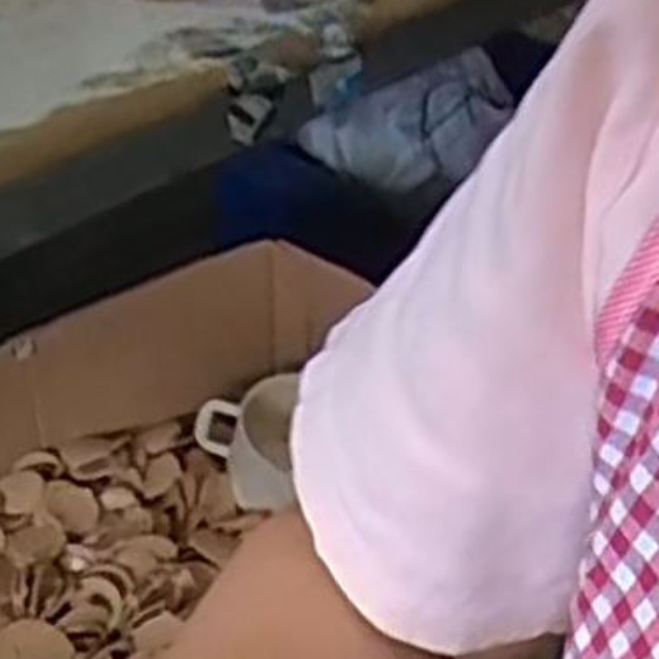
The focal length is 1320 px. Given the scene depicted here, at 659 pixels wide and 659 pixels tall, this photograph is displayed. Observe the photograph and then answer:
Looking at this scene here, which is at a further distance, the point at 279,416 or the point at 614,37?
the point at 279,416

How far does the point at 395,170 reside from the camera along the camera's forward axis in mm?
1636

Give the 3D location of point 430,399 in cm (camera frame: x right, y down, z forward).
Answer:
(2.5, 1.7, 32.7)

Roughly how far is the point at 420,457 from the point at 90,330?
47.7 centimetres

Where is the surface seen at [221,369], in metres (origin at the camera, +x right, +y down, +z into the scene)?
(-0.071, 0.026, 0.866)

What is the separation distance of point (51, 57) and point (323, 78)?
160 millimetres

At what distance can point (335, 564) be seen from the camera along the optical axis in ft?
1.192

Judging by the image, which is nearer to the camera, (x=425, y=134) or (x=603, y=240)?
(x=603, y=240)

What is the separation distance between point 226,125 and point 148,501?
22.6 cm

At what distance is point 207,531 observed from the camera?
0.779 m

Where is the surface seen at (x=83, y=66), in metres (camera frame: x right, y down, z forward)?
(-0.127, -0.136, 0.682)

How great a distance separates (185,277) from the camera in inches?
31.71

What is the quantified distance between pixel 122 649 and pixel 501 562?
1.297 ft

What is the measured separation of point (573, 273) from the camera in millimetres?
291

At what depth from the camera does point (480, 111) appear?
1.527 meters

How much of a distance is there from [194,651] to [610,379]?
5.77 inches

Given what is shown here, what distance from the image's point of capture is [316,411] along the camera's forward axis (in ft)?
1.273

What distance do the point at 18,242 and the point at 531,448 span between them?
1.245 feet

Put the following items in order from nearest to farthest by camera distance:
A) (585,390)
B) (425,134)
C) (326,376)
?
(585,390) < (326,376) < (425,134)

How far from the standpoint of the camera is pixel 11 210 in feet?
1.991

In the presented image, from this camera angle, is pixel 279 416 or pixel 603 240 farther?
pixel 279 416

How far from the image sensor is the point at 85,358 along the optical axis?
2.593 ft

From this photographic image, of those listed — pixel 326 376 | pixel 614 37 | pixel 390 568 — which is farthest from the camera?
pixel 326 376
